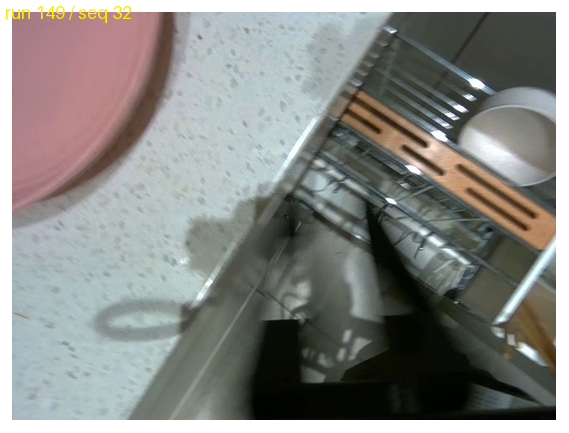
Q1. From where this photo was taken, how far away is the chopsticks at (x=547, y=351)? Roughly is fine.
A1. 15 inches.

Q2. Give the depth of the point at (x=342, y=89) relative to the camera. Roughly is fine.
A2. 7 inches.

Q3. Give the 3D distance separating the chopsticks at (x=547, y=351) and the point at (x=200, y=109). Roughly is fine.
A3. 17 inches.

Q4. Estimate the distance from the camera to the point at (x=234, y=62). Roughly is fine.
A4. 7 inches.

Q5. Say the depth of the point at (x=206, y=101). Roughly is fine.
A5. 7 inches.

